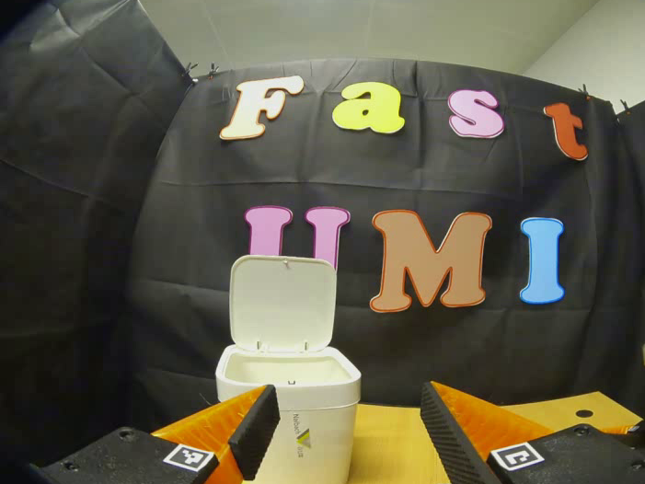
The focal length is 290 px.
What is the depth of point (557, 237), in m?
0.690
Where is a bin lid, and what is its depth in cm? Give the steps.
Position in the image: (282, 285)
Opposite edges: (229, 301), (334, 308)
Apparent size = √((334 - 229)² + (308 - 301)²) = 105 px
Actual size ≈ 19.0 cm
Depth = focal length × actual size / apparent size = 290 × 19.0 / 105 = 52.5 cm
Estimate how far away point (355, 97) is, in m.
0.832
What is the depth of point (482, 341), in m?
0.737
